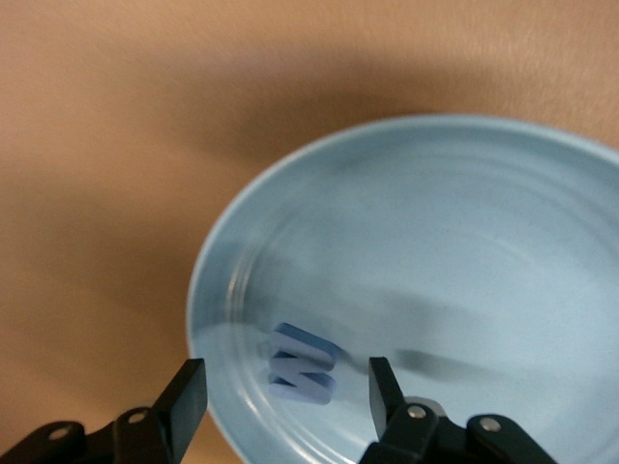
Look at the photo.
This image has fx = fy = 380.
Operator: Give the sideways, vertical and forward/back distances from the fingertips to the blue plate at (464,251).
A: left by 7 cm, down by 6 cm, back by 2 cm
B: right by 7 cm, up by 6 cm, back by 2 cm
C: right by 7 cm, down by 6 cm, back by 2 cm
D: left by 7 cm, up by 6 cm, back by 2 cm
Robot: B: right by 7 cm, up by 6 cm, back by 2 cm
